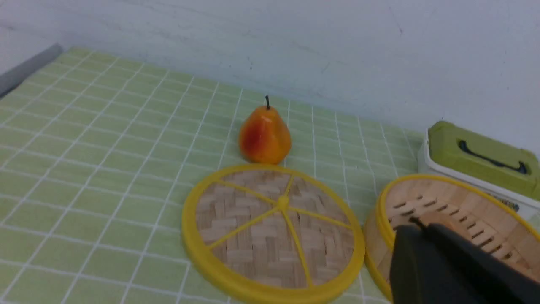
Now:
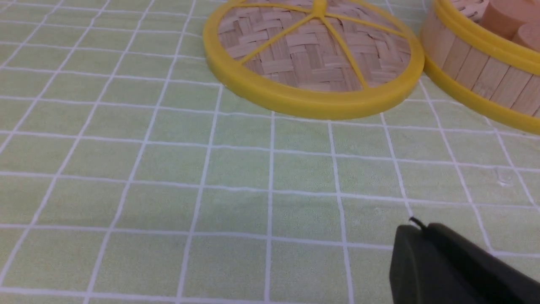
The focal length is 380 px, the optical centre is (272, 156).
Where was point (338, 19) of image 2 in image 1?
[297, 213]
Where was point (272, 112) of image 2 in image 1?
[228, 298]
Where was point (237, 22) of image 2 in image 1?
[213, 203]
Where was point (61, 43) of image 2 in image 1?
[57, 202]
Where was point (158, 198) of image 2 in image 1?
out of view
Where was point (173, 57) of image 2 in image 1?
[152, 227]
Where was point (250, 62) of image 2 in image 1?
[218, 248]
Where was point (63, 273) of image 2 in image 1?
out of view
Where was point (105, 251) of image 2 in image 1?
out of view
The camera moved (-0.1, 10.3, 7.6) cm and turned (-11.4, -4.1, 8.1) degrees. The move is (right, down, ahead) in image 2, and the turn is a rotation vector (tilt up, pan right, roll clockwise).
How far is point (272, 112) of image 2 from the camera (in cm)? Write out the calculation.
In image 1: (228, 298)
Lens distortion: small
Corrected for the turn = (228, 298) rotated by (11.4, 4.1, -8.1) degrees = (271, 219)
Shift in y = 219 - 112 = 107 px
Pixels from centre = 219 - 156 = 63 px
Depth = (focal length * move down - pixels from centre * move ahead) / shift = (380 * 10.3 - 63 * 7.6) / 107 = (3914 - 478.8) / 107 = 3435.2 / 107 = 32.1 cm
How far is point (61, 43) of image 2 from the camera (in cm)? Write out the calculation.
In image 1: (57, 202)
Lens distortion: small
Corrected for the turn = (57, 202) rotated by (11.4, 4.1, -8.1) degrees = (97, 153)
Shift in y = 153 - 43 = 110 px
Pixels from centre = 153 - 156 = -3 px
Depth = (focal length * move down - pixels from centre * move ahead) / shift = (380 * 10.3 - (-3) * 7.6) / 110 = (3914 - (-22.8)) / 110 = 3936.8 / 110 = 35.8 cm
